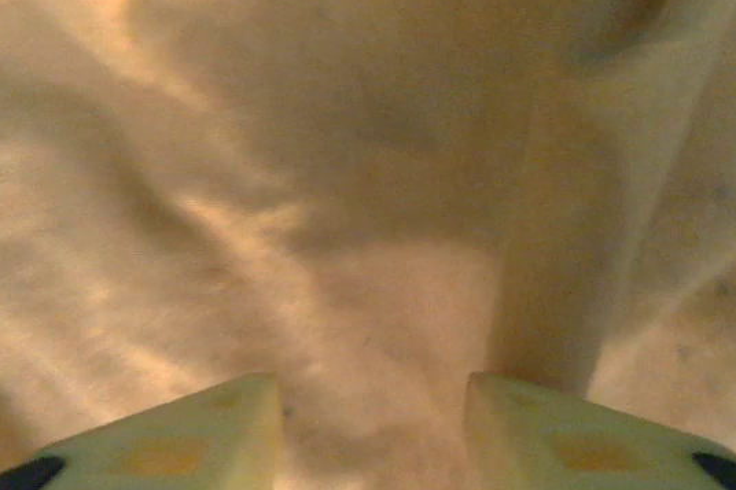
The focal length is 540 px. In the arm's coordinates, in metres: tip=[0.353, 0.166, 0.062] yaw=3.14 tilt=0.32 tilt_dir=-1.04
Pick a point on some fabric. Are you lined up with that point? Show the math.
Fabric: pixel (372, 133)
Spot straight below the gripper: (397, 314)
Gap right in the image ≈ -0.005 m
Gap up in the image ≈ 0.044 m
Image right, in the arm's axes = (cos(yaw), sin(yaw)) = (cos(3.14), sin(3.14)) = (-1.000, 0.002)
Image up, in the arm's axes = (-sin(yaw), cos(yaw)) = (-0.002, -1.000)
Move = gap right · image right + gap up · image up = -0.005 · (-1.000, 0.002) + 0.044 · (-0.002, -1.000) = (0.005, -0.044) m
Goal = tip + move = (0.353, 0.166) + (0.005, -0.044) = (0.358, 0.122) m
Distance to move = √(0.005² + (-0.044)²) = 0.044 m
Lined up (within 0.02 m)? 0.044 ≥ 0.02, so no
